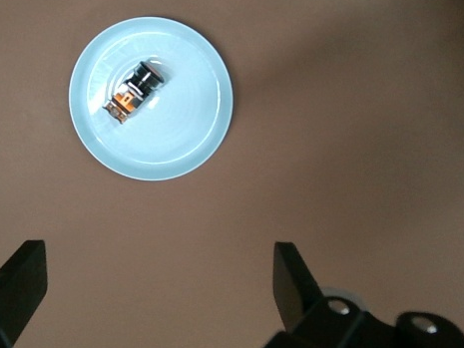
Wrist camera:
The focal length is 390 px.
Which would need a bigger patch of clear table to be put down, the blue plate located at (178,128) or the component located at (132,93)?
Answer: the blue plate
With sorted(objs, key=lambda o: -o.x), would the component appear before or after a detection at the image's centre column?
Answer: after
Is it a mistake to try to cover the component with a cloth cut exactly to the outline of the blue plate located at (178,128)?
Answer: no
